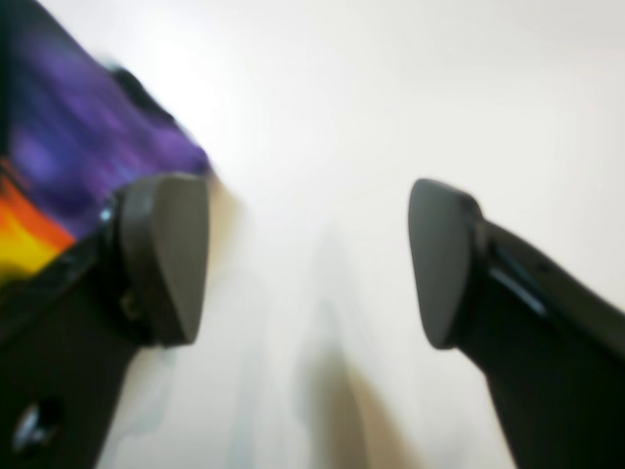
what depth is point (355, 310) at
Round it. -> 0.17 metres
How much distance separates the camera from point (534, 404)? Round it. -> 0.07 metres
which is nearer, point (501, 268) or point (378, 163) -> point (501, 268)
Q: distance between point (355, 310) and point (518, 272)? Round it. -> 0.10 metres
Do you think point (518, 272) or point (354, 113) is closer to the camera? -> point (518, 272)
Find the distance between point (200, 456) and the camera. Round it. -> 0.16 metres
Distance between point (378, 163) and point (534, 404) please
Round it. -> 0.13 metres
